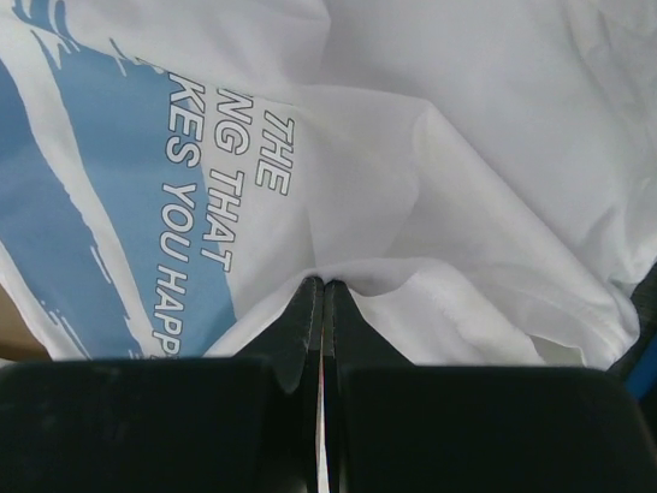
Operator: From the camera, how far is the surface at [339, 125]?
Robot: about 16.6 cm
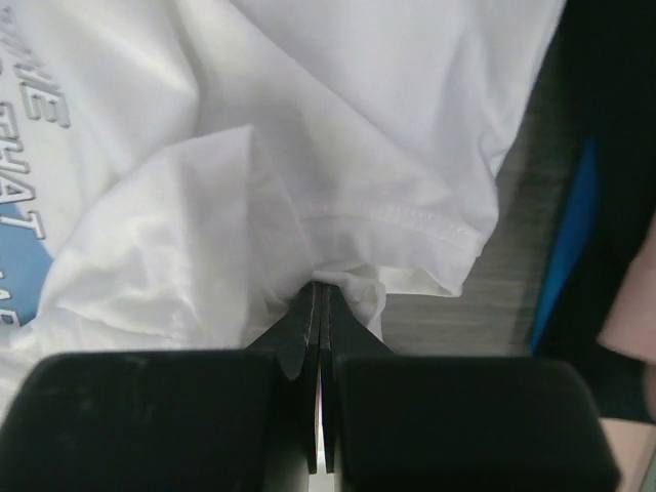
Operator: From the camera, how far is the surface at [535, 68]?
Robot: about 12.2 cm
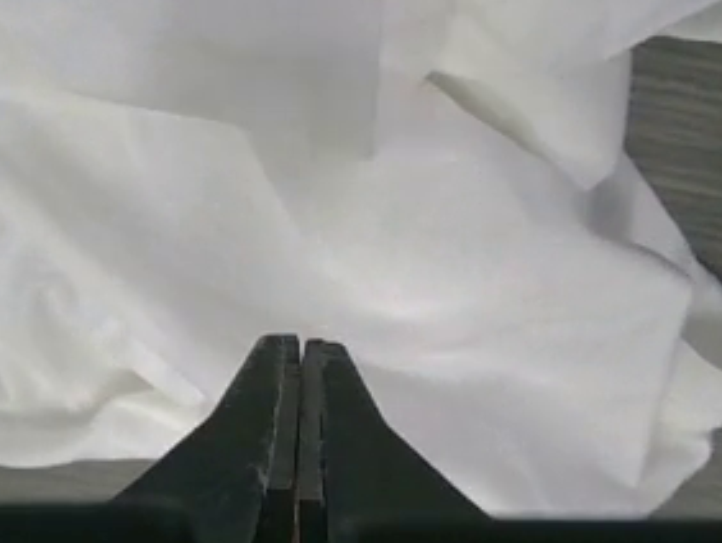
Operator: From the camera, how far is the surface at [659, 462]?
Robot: about 21.9 cm
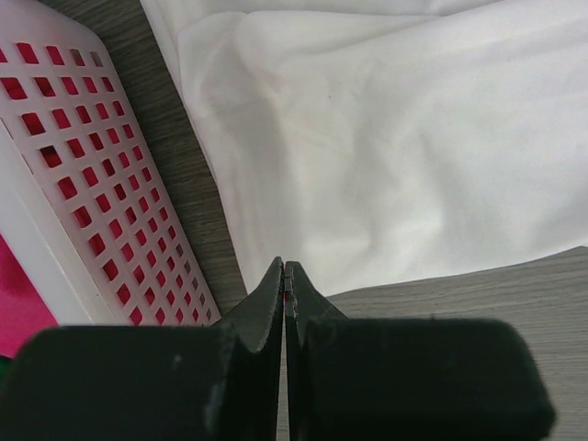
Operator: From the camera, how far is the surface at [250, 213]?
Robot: about 18.4 cm
